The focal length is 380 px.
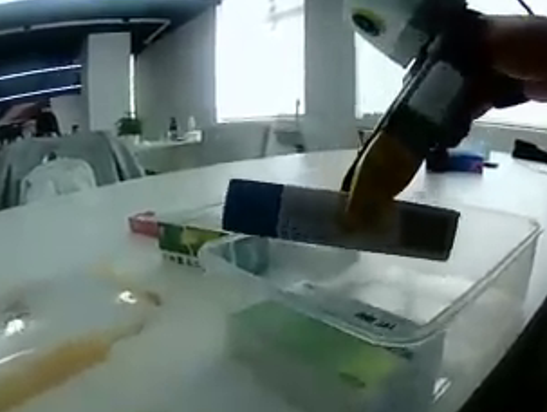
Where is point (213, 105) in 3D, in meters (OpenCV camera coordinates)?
(-0.791, -1.285, 4.785)

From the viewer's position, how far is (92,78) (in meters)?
5.218

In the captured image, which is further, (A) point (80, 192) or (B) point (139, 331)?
(A) point (80, 192)

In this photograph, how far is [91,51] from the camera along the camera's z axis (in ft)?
16.720

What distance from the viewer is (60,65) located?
521.6 centimetres

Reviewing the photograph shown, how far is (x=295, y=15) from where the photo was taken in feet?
11.510

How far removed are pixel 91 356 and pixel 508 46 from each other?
1.129ft

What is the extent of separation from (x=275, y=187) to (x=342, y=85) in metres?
3.127

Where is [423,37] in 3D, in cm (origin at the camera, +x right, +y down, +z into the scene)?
(8.7, -10.7, 20.6)

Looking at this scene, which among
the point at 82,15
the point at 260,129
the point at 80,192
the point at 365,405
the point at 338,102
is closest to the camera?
the point at 365,405

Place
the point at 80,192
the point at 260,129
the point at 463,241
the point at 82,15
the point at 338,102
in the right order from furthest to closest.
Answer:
the point at 82,15, the point at 338,102, the point at 260,129, the point at 80,192, the point at 463,241

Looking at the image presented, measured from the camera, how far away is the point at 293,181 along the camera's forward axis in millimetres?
900

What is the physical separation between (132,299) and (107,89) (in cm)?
601.5

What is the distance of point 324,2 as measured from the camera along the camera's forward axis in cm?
308.3

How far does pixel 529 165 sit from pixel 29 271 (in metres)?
1.513

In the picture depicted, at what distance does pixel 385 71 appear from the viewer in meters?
2.841

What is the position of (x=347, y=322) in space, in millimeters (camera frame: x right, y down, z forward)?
(31, 49, 155)

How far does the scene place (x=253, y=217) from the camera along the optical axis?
0.208 meters

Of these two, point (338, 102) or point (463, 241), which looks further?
point (338, 102)

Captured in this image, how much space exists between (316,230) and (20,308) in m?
0.290

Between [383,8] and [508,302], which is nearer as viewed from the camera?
[383,8]

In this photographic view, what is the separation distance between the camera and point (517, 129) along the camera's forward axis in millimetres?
2041
